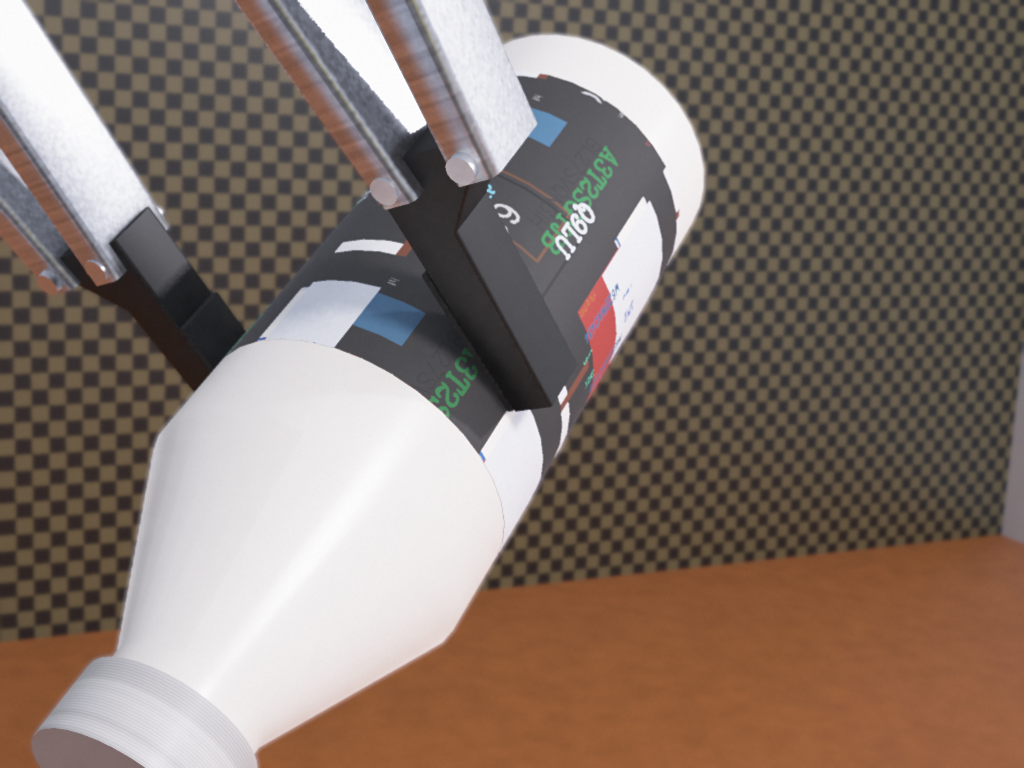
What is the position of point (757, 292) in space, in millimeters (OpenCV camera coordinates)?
(601, -224, 3527)

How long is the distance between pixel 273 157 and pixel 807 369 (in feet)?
4.838

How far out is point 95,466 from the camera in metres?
2.913

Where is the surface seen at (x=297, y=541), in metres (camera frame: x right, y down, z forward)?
(-0.032, 0.023, 0.214)

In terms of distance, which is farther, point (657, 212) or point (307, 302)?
point (657, 212)

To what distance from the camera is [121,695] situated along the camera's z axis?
0.661 ft

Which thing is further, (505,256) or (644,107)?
(644,107)

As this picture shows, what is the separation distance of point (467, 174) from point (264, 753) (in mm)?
2389

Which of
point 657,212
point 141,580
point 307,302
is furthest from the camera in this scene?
point 657,212

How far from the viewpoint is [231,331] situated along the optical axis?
27.2 cm

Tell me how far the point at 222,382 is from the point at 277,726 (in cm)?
5.5

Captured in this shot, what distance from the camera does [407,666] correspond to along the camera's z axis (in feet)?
9.432

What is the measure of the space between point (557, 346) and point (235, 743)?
0.080 m

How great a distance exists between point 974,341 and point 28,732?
8.475 ft

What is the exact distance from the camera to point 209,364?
267 mm

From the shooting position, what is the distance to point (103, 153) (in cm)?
25.6

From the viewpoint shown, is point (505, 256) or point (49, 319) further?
point (49, 319)

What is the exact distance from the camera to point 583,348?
26.0 cm

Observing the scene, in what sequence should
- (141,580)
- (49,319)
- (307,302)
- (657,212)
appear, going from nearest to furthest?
(141,580)
(307,302)
(657,212)
(49,319)

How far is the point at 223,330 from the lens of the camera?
270 mm

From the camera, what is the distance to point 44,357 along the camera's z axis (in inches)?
111.41

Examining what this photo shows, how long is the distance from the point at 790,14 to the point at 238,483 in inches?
133.72

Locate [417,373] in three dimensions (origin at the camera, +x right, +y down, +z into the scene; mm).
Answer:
(-15, -2, 230)
